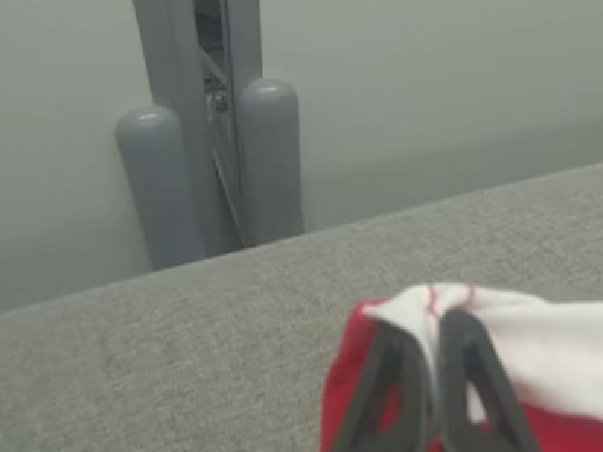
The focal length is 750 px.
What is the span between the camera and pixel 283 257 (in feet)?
0.797

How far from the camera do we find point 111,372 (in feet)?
0.685

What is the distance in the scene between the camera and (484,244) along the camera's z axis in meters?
0.245

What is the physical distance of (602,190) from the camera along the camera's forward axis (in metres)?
0.270

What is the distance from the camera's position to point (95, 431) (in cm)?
19.4

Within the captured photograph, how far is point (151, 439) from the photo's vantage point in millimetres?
192

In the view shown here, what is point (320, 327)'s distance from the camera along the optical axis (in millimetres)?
218
